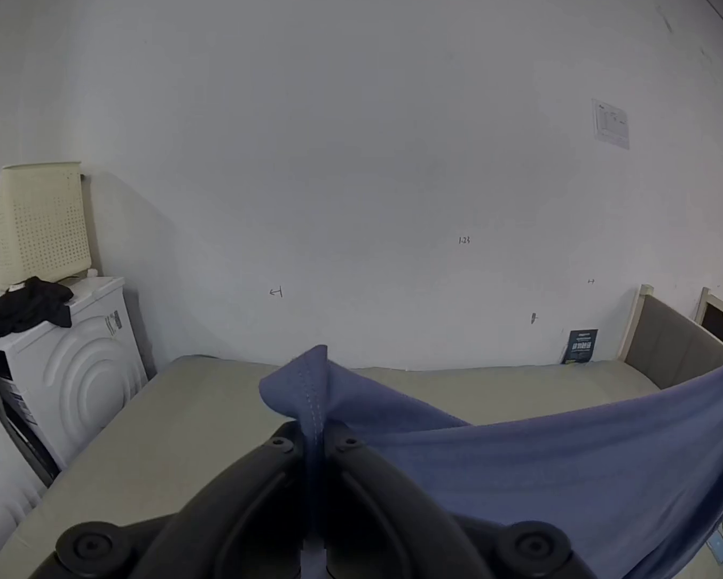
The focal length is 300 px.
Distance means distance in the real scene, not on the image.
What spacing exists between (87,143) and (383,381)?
4.995 feet

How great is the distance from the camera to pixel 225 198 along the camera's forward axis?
92.3 centimetres

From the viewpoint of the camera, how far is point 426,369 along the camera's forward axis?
1.137 m

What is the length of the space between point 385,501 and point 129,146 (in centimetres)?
130.9

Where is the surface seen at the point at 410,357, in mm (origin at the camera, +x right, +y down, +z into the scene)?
(189, 251, 1117)

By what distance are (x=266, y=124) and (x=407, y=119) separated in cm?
44.7

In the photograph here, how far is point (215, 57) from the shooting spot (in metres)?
0.756

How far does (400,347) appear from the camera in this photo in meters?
1.104

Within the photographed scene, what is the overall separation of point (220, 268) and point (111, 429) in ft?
2.179

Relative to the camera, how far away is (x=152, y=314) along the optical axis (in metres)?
1.059

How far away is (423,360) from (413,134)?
2.604 ft

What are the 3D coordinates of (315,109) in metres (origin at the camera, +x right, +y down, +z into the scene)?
(-0.127, -0.567, 0.842)

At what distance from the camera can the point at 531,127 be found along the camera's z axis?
2.819 feet

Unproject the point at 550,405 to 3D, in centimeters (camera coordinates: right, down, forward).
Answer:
(64.4, 37.3, 85.3)

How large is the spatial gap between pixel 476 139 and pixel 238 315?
1039 millimetres

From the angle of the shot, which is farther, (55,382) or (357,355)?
(357,355)

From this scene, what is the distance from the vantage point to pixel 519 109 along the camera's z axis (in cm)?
84.0

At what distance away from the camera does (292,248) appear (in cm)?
98.5

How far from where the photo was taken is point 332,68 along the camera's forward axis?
0.796 metres

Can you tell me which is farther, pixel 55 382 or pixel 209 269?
pixel 209 269
